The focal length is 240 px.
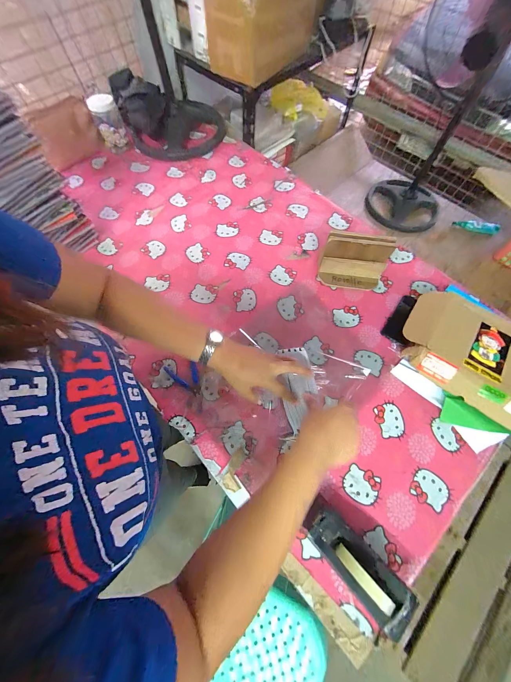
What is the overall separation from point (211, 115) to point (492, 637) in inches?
92.62

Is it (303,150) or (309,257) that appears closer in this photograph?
(309,257)

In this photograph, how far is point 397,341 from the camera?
0.661 m

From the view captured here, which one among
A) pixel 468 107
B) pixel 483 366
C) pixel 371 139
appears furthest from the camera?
pixel 371 139

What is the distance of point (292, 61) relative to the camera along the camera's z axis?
0.931 meters

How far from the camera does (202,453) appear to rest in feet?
1.866

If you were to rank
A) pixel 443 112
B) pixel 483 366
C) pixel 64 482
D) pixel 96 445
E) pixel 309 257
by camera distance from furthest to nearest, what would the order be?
pixel 443 112
pixel 309 257
pixel 483 366
pixel 96 445
pixel 64 482

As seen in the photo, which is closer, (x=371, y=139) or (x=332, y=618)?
(x=332, y=618)

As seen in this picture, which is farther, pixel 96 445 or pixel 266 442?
pixel 266 442

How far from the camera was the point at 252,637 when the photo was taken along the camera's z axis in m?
0.537

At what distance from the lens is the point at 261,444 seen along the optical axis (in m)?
0.573

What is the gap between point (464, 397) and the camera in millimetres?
562

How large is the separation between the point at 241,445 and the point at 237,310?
37.9 cm

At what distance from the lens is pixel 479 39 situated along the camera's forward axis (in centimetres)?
77.2

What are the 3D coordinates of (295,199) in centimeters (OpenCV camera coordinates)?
(15.2, -54.1, 90.3)

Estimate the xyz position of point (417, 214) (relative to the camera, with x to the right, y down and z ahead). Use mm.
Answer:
(860, -671, 1259)

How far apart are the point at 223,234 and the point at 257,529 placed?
0.824 metres

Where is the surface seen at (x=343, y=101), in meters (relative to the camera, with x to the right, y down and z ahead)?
(0.516, -1.405, 1.387)

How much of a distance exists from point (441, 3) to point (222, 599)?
6.110ft

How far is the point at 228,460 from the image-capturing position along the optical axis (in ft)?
1.854

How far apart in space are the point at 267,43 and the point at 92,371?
1.293 metres

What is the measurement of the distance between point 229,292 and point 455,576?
4.876 ft

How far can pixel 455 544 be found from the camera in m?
0.954
